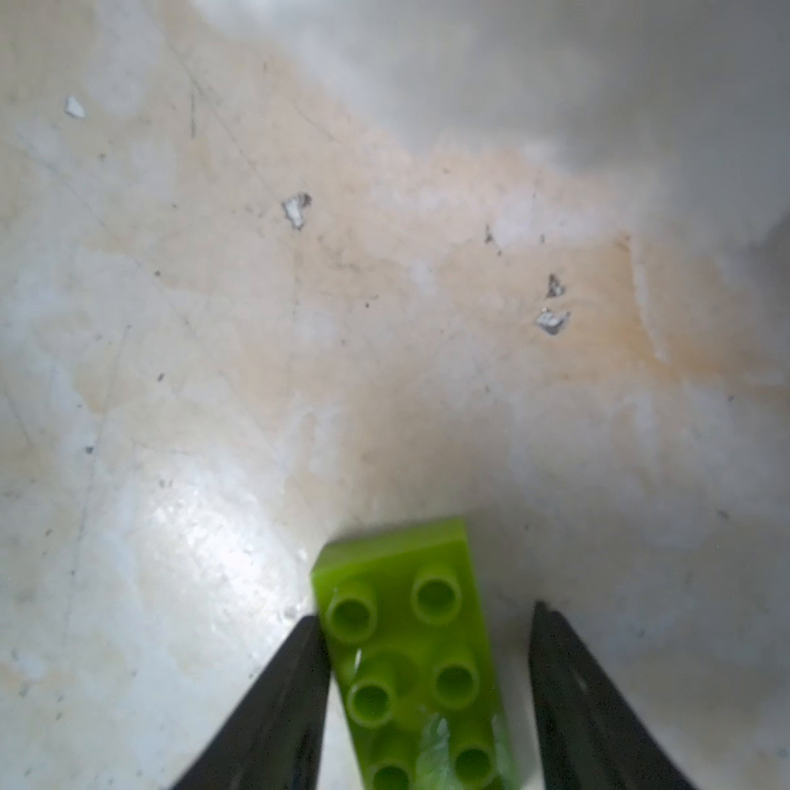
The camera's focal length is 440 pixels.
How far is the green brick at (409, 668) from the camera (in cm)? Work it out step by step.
Actual span ~ 2.8 cm
Opposite edges: (338, 684), (489, 652)
Apparent span = sqrt((489 - 338)**2 + (684 - 652)**2) = 154 px
Distance from the camera = focal length * actual span / apparent span = 440 * 2.8 / 154 = 8.0 cm
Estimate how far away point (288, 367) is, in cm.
8.5
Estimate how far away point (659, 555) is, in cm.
8.8
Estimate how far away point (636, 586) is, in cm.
8.8
